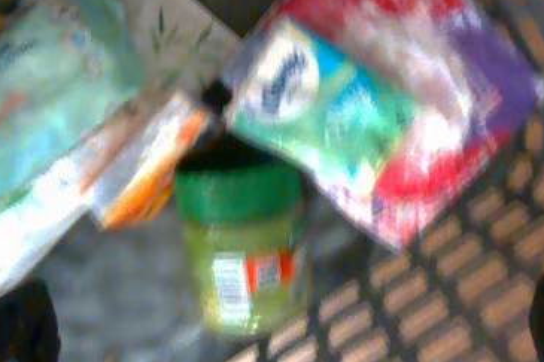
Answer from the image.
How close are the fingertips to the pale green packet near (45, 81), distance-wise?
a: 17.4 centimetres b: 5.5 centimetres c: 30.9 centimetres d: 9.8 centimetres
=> a: 17.4 centimetres
